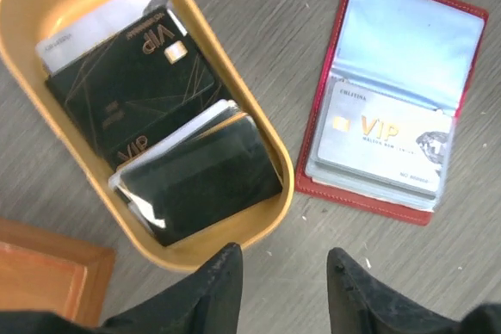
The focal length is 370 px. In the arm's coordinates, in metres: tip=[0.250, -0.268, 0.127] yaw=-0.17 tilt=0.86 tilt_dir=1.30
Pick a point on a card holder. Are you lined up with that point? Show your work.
Card holder: pixel (404, 41)
Going straight down, the gripper lands at: (271, 236)
Offset right in the picture ≈ 0.091 m
Offset up in the picture ≈ 0.128 m
Picture right, in the arm's axes = (cos(yaw), sin(yaw)) = (cos(-0.17), sin(-0.17)) = (0.986, -0.169)
Picture up, in the arm's axes = (-sin(yaw), cos(yaw)) = (0.169, 0.986)
Move = offset right × picture right + offset up × picture up = 0.091 × (0.986, -0.169) + 0.128 × (0.169, 0.986) = (0.111, 0.111) m
Target = tip + move = (0.250, -0.268) + (0.111, 0.111) = (0.361, -0.157) m
Distance to move = √(0.111² + 0.111²) = 0.157 m
Lined up (within 0.02 m)? 0.157 ≥ 0.02, so no
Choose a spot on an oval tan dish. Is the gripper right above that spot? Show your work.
Oval tan dish: pixel (29, 20)
Going straight down, the gripper lands at: (271, 236)
Offset right in the picture ≈ -0.139 m
Offset up in the picture ≈ 0.126 m
Picture right, in the arm's axes = (cos(yaw), sin(yaw)) = (cos(-0.17), sin(-0.17)) = (0.986, -0.169)
Picture up, in the arm's axes = (-sin(yaw), cos(yaw)) = (0.169, 0.986)
Move = offset right × picture right + offset up × picture up = -0.139 × (0.986, -0.169) + 0.126 × (0.169, 0.986) = (-0.116, 0.148) m
Target = tip + move = (0.250, -0.268) + (-0.116, 0.148) = (0.134, -0.120) m
Distance to move = √((-0.116)² + 0.148²) = 0.188 m
Lined up (within 0.02 m)? 0.188 ≥ 0.02, so no
